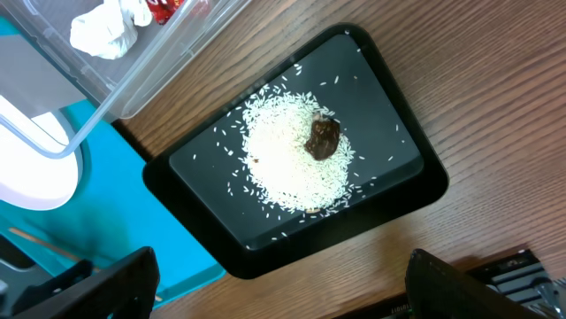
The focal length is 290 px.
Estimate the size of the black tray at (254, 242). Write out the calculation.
True size ≈ 27.5 cm
Edge pixels: (184, 225), (405, 101)
Size in the image = √((405 - 184)² + (225 - 101)²) = 253 px
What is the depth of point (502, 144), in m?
0.277
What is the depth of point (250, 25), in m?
0.267
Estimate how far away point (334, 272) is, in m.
0.388
